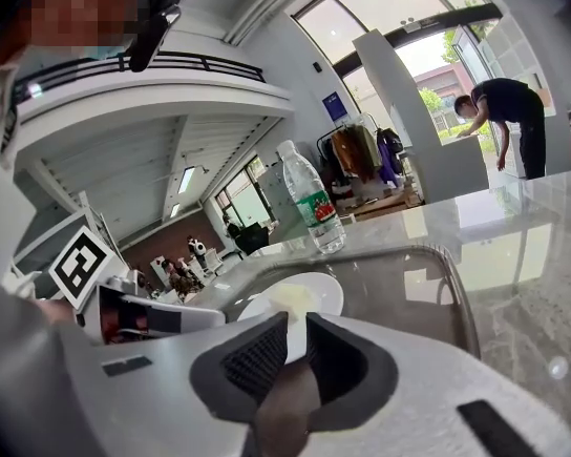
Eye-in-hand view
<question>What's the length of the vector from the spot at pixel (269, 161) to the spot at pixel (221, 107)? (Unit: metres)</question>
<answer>1.86</answer>
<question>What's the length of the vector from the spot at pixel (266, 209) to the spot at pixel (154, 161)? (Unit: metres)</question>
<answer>2.99</answer>
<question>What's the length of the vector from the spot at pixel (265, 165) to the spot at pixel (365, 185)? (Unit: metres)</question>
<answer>2.41</answer>
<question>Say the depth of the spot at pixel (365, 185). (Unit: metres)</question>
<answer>2.37</answer>
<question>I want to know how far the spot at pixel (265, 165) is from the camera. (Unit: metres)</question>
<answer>3.72</answer>
